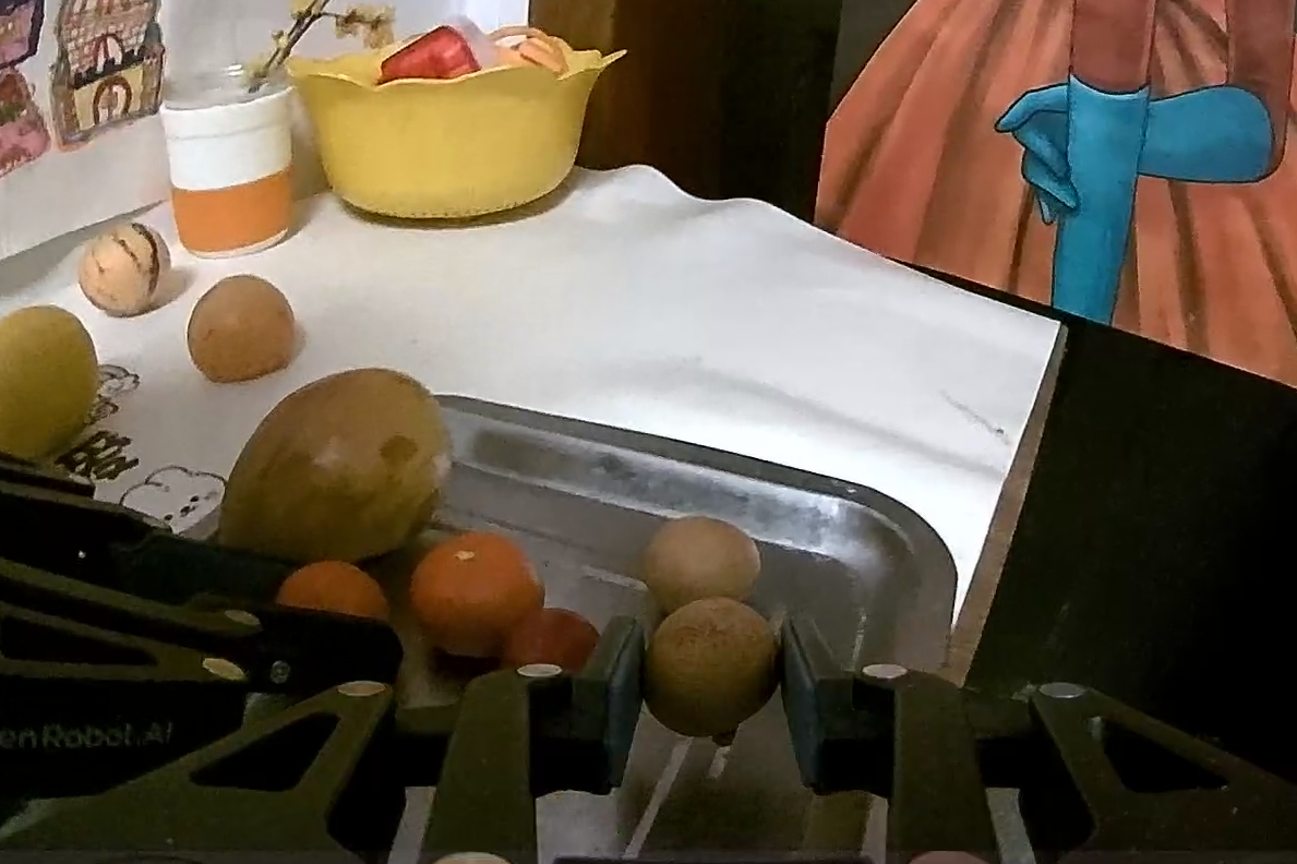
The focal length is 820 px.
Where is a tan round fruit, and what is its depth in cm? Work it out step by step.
Location: (699, 559)
Edge pixels: (642, 570), (758, 551)
Span in pixels = √((758 - 642)² + (570 - 551)²) = 118 px
Physical span ≈ 3.0 cm
Depth = focal length · physical span / span in pixels = 820 · 3.0 / 118 = 20.8 cm
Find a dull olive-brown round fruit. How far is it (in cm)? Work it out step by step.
Location: (711, 652)
Edge pixels: (710, 599), (710, 736)
Span in pixels = 736 - 599 = 137 px
Physical span ≈ 2.3 cm
Depth = focal length · physical span / span in pixels = 820 · 2.3 / 137 = 13.8 cm
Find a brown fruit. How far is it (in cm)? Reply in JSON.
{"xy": [341, 475], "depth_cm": 19.4}
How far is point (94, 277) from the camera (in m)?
0.314
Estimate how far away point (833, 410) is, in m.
0.324
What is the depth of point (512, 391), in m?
0.315
